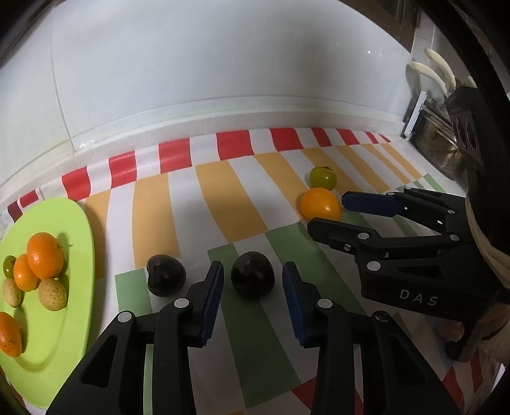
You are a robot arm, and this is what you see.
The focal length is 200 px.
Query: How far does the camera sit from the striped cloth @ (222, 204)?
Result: The striped cloth @ (222, 204) lies at roughly 17.6cm from the camera.
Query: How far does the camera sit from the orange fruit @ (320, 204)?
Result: The orange fruit @ (320, 204) lies at roughly 15.2cm from the camera.
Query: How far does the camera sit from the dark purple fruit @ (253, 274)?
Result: The dark purple fruit @ (253, 274) lies at roughly 11.2cm from the camera.
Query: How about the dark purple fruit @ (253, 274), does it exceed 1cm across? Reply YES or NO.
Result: YES
